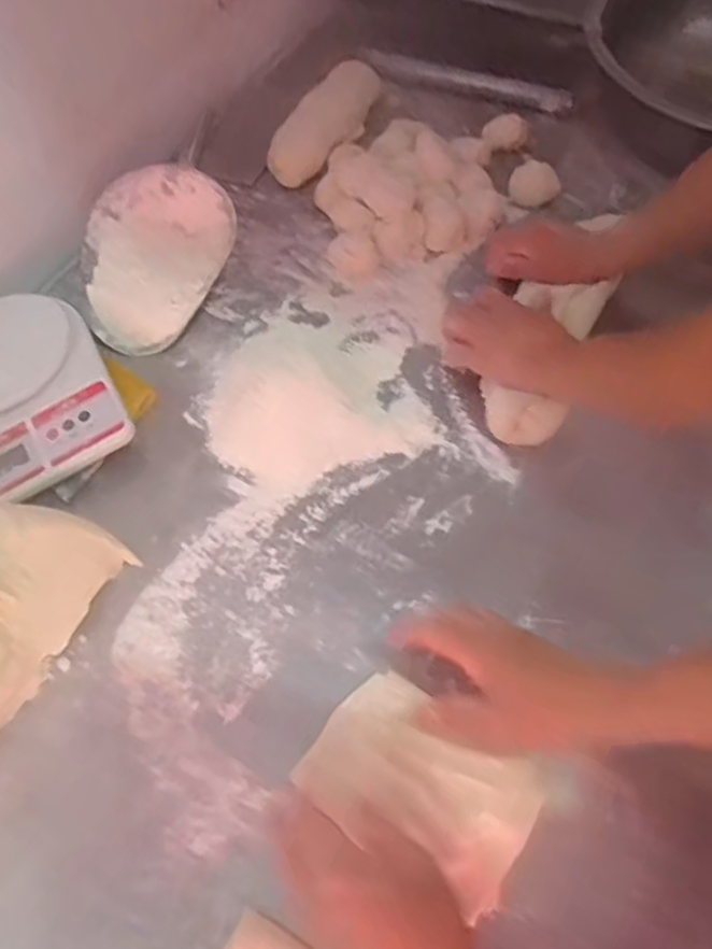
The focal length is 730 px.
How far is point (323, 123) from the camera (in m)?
0.85
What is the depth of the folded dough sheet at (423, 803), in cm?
47.5
